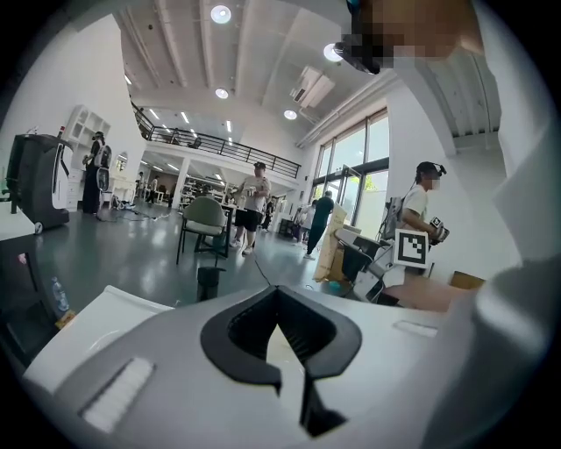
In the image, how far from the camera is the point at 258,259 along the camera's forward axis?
2.174 metres

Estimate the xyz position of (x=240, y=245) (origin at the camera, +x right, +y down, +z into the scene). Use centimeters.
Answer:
(-71.3, 47.5, 261.0)

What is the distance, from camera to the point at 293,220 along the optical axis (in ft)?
18.508

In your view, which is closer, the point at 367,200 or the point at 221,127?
the point at 367,200

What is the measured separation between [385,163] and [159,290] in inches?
173.40

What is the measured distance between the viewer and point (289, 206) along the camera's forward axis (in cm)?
650.6

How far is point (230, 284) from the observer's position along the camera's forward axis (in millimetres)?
1229

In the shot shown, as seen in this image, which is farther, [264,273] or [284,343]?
[264,273]

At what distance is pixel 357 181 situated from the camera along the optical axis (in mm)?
3402

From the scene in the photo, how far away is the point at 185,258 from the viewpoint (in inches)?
56.72

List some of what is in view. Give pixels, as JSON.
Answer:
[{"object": "white card", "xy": [412, 247]}]

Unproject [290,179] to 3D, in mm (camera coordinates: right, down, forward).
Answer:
(717, -2083, 6331)

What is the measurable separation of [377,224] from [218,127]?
8.363 m

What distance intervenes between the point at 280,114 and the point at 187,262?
7211mm

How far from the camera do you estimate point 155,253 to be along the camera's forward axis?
1260mm

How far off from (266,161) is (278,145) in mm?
1107

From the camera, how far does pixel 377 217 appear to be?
265.6 centimetres

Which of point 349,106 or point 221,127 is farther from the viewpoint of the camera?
point 221,127
